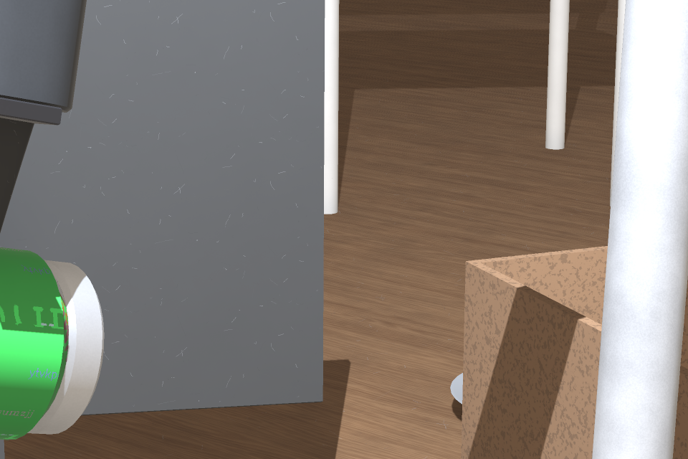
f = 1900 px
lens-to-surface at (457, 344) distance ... 1.85 m.
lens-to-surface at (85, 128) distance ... 1.28 m.
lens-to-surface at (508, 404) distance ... 1.26 m.
